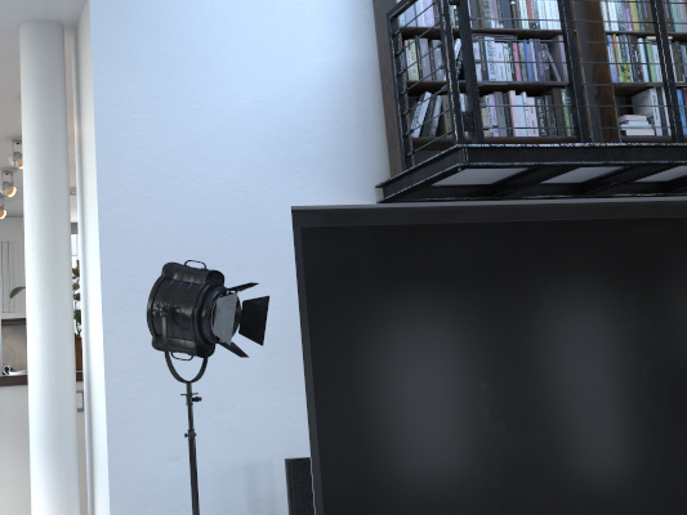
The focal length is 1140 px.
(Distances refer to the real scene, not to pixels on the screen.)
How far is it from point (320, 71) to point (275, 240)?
36.7 inches

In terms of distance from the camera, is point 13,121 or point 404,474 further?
point 13,121

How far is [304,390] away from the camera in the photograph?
18.5ft

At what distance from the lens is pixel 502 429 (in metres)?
6.12

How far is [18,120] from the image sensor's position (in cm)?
789

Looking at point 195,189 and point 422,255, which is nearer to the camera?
point 195,189

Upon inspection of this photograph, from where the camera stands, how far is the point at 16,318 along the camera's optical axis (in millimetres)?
11797

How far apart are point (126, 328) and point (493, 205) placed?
6.96 ft

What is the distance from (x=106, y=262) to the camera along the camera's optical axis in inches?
212

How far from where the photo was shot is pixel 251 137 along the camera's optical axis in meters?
5.73

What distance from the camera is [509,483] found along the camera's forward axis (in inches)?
240

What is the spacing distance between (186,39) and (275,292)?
1.35 meters

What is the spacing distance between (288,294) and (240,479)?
0.91 metres

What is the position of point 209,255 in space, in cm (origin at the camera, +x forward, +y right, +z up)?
(557, -65, 1)

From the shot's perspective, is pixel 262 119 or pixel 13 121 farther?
pixel 13 121

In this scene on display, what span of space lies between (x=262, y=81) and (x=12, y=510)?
2942 millimetres

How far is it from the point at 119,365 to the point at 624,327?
279 cm

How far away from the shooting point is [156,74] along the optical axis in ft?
18.3

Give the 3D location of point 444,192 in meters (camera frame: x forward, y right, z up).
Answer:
(6.00, 0.52, 0.34)

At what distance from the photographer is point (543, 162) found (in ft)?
17.0

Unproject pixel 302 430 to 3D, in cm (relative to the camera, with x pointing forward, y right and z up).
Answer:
(562, -20, -83)

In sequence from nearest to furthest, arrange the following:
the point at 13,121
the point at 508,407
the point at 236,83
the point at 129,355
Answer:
the point at 129,355
the point at 236,83
the point at 508,407
the point at 13,121

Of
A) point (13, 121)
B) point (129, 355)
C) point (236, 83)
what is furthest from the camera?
point (13, 121)
